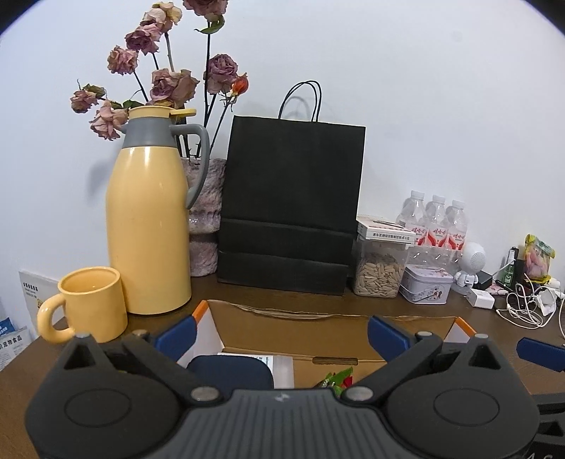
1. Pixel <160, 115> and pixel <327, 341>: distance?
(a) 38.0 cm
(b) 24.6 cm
(a) 38.0 cm
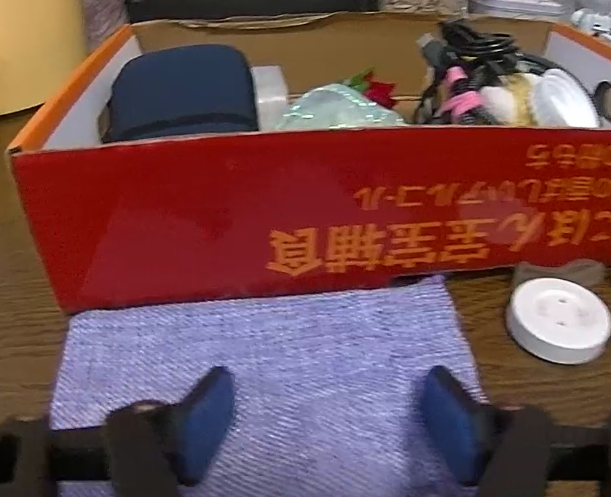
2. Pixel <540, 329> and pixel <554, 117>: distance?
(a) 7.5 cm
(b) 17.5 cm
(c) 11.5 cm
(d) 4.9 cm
(c) 11.5 cm
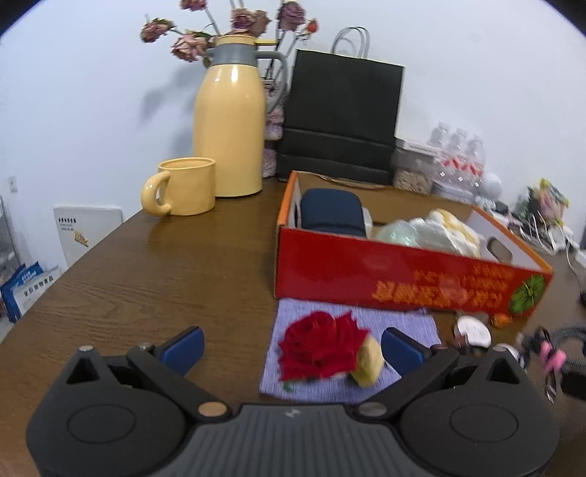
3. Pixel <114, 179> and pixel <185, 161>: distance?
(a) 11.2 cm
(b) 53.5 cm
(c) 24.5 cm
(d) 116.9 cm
(b) 53.5 cm
